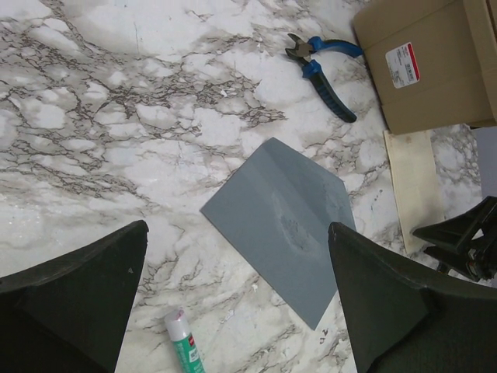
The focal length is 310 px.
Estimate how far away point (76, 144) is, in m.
0.263
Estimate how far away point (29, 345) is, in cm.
7.0
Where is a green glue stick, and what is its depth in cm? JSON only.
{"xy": [176, 322], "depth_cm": 28.2}
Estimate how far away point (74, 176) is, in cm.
26.1
